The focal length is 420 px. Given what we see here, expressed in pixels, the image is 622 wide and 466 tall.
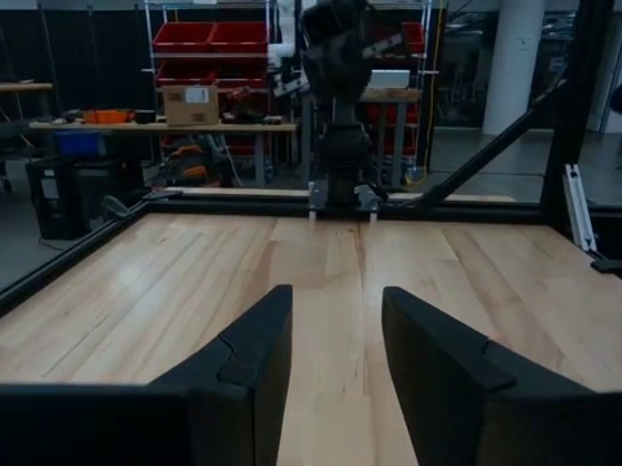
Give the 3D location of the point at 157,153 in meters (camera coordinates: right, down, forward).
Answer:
(-1.268, -0.657, 3.452)

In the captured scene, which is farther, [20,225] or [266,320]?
[20,225]

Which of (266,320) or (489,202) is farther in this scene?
(489,202)

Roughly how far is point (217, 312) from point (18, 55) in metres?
4.42

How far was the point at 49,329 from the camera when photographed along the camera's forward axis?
1.384 ft

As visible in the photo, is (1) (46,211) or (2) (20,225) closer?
(1) (46,211)

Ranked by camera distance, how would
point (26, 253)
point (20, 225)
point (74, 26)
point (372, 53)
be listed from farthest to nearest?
point (74, 26), point (20, 225), point (26, 253), point (372, 53)

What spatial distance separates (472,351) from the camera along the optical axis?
0.232 feet

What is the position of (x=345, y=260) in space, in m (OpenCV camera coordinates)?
(0.048, 0.039, 0.588)

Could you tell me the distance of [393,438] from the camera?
0.30 m

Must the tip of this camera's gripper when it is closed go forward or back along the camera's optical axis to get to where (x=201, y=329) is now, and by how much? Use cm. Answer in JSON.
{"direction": "forward", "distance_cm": 32.0}

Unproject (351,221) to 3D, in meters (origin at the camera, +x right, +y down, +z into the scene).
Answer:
(0.072, -0.019, 0.741)

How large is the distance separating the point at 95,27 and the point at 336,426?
4.33m

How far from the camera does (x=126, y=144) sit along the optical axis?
302.7 centimetres

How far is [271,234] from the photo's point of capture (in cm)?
67.6

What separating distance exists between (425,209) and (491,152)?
145 millimetres

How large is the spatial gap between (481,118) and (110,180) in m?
4.05

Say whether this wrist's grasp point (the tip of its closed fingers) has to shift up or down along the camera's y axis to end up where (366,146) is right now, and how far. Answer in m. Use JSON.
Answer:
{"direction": "up", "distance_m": 0.165}

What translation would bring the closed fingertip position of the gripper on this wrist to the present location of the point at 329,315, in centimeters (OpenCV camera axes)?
(1.2, 6.9, 34.7)

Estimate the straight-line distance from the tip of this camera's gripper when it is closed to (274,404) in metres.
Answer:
0.04

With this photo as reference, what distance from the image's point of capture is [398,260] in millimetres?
591

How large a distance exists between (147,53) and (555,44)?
4261 mm

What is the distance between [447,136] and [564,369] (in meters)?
5.04

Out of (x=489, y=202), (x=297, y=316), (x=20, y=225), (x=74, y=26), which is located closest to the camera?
(x=297, y=316)

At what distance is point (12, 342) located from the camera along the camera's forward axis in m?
0.40

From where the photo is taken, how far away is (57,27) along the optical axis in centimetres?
365.6

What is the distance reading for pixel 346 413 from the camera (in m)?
0.33
